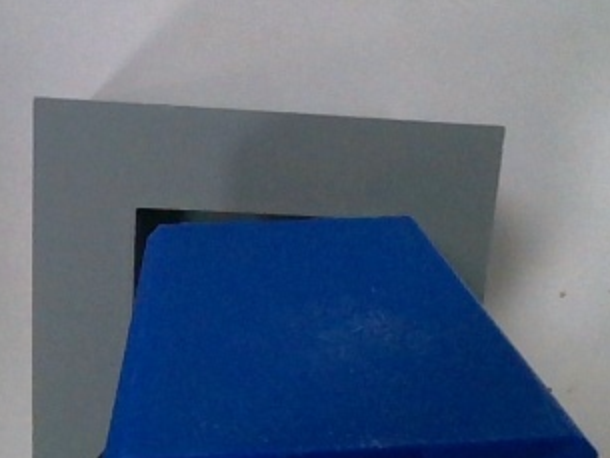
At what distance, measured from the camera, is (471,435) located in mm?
69

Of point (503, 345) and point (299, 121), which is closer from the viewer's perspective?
point (503, 345)

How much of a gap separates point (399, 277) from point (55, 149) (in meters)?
0.079

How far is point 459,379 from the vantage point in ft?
0.256

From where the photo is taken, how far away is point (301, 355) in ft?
0.270

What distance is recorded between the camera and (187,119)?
5.97 inches

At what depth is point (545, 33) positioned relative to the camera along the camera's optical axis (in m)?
0.253

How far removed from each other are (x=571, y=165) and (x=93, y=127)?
0.165 meters

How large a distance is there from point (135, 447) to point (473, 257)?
111 millimetres

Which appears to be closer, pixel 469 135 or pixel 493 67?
pixel 469 135

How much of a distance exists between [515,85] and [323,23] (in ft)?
0.205

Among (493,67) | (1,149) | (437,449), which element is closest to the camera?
(437,449)

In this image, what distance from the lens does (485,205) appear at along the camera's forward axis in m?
0.165

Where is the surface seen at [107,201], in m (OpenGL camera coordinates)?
(-0.038, 0.005, -0.152)

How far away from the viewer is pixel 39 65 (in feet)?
0.741

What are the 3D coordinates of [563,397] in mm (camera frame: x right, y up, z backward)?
(85, -56, -268)

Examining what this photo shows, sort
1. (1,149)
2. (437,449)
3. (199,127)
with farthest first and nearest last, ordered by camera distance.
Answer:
(1,149), (199,127), (437,449)

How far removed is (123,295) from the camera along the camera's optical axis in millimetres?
155

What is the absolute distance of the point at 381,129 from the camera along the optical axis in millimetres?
158

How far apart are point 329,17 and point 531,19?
6.3 centimetres

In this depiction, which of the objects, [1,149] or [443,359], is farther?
[1,149]

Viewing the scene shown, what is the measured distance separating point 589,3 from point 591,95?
2.8cm

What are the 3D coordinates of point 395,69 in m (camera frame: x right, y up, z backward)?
(0.026, 0.048, -0.245)
